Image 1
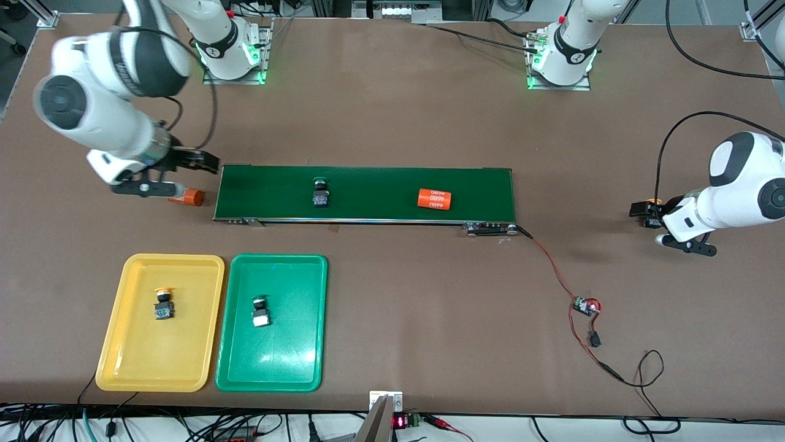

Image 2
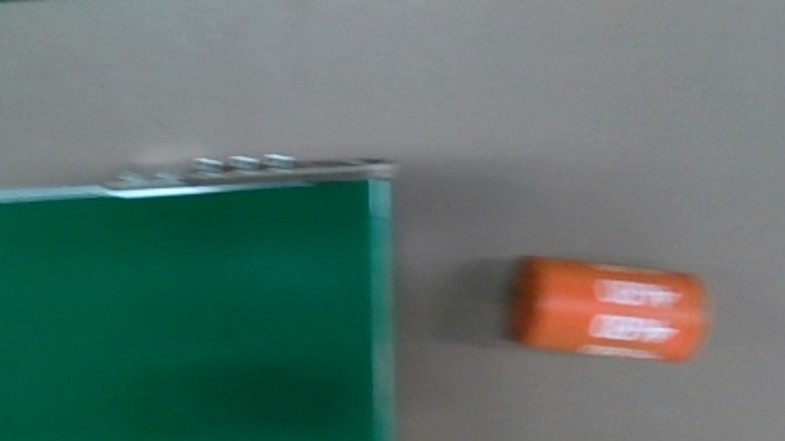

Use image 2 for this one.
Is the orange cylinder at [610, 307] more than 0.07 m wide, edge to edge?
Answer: no
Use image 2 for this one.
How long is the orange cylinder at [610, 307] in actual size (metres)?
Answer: 0.093 m
